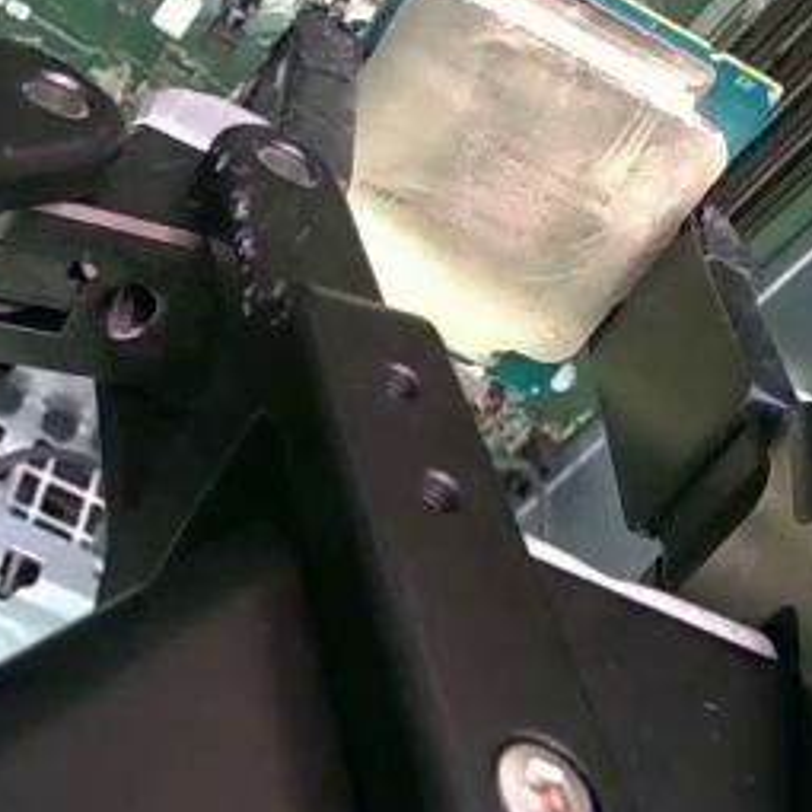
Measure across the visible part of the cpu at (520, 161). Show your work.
Real size ≈ 4.2 cm
Edge pixels: (361, 70), (665, 244)
Size in the image = √((665 − 361)² + (244 − 70)²) = 350 px
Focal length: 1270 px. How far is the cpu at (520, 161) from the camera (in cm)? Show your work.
Distance from the camera = focal length × real size ÷ size in the image = 1270 × 4.2 ÷ 350 = 15.2 cm
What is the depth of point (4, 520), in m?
0.257
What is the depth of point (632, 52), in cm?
13.8
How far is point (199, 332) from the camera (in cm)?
10.8
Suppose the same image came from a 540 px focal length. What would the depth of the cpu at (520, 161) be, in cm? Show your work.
Distance from the camera = focal length × real size ÷ size in the image = 540 × 4.2 ÷ 350 = 6.5 cm
